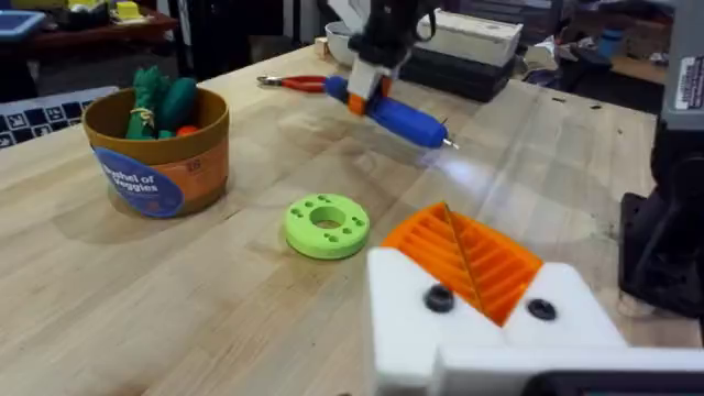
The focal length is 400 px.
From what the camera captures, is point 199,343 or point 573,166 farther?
point 573,166

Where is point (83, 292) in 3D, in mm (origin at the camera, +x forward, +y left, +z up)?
(341, 226, -76)

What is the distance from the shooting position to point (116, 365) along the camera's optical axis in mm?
291

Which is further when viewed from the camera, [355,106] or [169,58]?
[169,58]

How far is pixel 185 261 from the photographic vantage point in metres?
0.38

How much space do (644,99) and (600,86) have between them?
151mm

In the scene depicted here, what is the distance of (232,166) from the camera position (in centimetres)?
51.5

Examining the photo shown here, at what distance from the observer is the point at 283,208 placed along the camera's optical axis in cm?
45.4

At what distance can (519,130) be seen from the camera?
685mm

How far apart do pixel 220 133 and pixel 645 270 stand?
1.476 ft

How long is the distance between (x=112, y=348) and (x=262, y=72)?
0.62 metres

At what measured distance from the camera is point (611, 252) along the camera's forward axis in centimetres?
44.5

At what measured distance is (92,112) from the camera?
407mm

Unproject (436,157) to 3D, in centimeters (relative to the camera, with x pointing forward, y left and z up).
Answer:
(58.1, -12.6, 6.4)

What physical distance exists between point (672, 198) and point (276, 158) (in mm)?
434

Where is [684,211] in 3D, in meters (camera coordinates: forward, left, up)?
(0.367, -0.308, -0.009)

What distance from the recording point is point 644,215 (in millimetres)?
435

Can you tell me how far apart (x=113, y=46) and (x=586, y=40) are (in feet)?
11.59

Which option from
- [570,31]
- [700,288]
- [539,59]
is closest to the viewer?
[700,288]

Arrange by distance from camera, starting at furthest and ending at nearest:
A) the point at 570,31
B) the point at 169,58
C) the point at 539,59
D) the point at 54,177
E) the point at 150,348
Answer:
the point at 169,58, the point at 570,31, the point at 539,59, the point at 54,177, the point at 150,348

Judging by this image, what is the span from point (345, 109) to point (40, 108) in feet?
3.78

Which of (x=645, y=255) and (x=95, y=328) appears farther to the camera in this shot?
(x=645, y=255)

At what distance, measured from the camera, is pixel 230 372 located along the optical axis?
0.965 feet
